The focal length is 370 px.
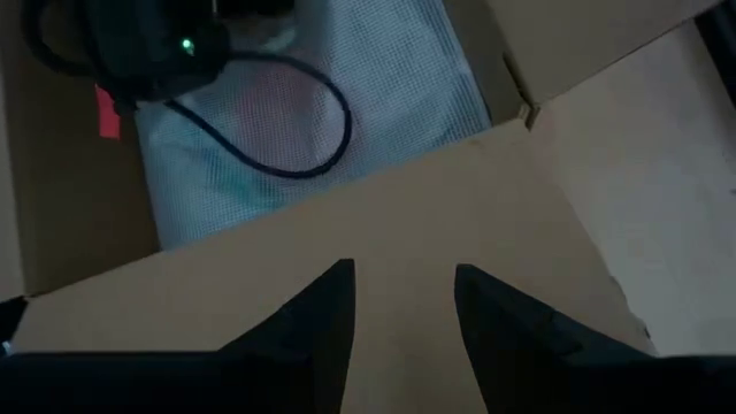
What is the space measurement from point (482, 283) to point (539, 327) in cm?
2.1

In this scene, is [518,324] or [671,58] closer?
[518,324]

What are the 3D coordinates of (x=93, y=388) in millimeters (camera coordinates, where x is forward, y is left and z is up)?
(36, 27, -18)

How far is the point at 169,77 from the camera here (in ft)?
0.706

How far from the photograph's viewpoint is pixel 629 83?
31.1 centimetres

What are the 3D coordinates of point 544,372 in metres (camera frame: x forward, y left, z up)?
(0.060, -0.028, -0.027)

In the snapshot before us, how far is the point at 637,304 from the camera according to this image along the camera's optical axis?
0.292 metres

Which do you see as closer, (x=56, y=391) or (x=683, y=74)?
(x=56, y=391)

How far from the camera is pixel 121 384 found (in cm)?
3.6

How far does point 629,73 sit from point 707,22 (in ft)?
0.205

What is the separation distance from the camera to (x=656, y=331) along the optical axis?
0.286 m

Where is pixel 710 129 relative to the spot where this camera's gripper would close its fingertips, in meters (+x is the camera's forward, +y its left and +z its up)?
(0.185, -0.260, 0.081)

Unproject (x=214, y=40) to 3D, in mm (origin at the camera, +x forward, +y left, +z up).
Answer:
(225, 94, 102)

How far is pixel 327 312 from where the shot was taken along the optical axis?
0.071 meters

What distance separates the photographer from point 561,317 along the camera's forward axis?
0.071 meters

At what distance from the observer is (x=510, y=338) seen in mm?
71

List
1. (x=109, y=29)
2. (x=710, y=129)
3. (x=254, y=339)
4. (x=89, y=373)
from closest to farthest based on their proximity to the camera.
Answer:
(x=89, y=373) < (x=254, y=339) < (x=109, y=29) < (x=710, y=129)

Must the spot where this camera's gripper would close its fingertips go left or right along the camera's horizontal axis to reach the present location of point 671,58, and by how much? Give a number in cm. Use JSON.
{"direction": "right", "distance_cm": 23.8}

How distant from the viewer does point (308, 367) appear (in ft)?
0.179

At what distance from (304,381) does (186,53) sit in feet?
0.711

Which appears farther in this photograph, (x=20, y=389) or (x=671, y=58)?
(x=671, y=58)

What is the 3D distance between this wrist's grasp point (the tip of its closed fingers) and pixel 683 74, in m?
0.337

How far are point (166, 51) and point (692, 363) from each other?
9.64 inches

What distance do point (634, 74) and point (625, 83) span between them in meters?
0.010

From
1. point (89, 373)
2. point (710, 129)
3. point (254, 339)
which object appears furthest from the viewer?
point (710, 129)

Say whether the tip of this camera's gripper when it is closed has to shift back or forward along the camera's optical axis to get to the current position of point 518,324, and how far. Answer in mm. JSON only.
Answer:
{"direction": "back", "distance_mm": 41}

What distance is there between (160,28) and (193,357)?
0.724ft
